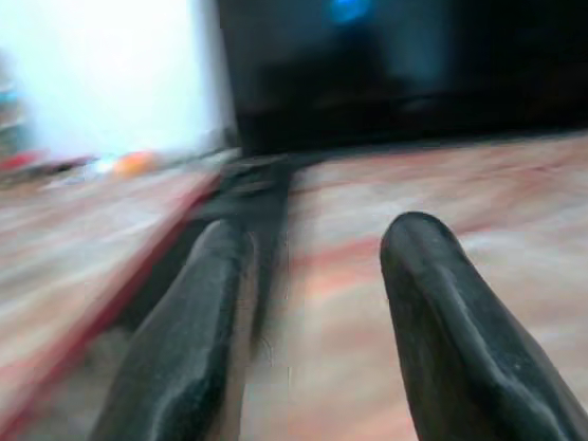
measured depth of point (418, 345):
7.8 centimetres
point (72, 320) depth value:
39.4 centimetres
lens-to-point (408, 159) distance:
83.3 centimetres
depth order point (141, 252) vs point (409, 293) - farther:
point (141, 252)
